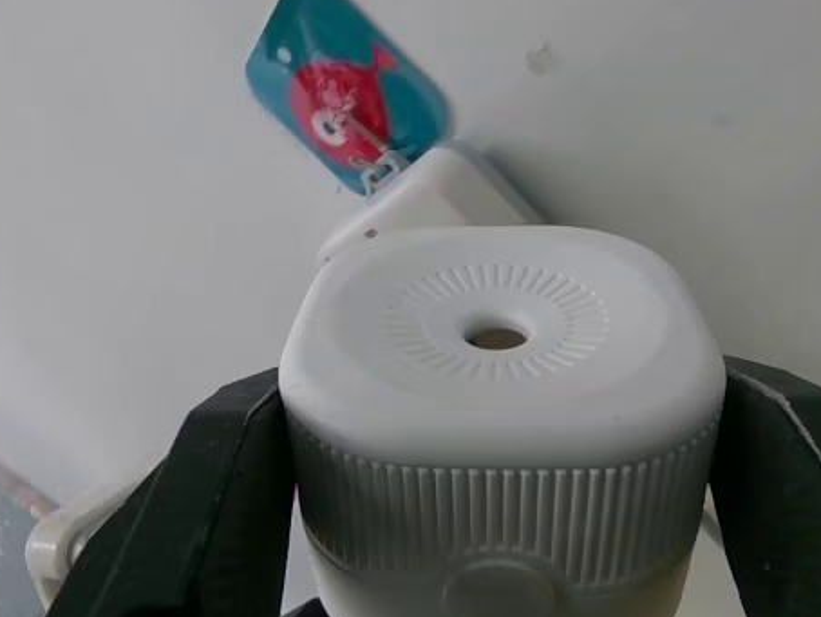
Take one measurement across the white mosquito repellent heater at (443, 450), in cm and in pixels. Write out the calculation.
Physical size ≈ 4.9 cm
Edge pixels: (295, 450), (711, 450)
Size in the image = 711 − 295 = 416 px
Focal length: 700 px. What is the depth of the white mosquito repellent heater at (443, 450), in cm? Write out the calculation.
Distance = focal length × physical size ÷ size in the image = 700 × 4.9 ÷ 416 = 8.2 cm
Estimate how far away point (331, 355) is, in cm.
8.7
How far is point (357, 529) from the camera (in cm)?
8.3
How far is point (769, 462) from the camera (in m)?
0.078
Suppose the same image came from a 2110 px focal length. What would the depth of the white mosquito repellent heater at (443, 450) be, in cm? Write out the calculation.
Distance = focal length × physical size ÷ size in the image = 2110 × 4.9 ÷ 416 = 24.9 cm
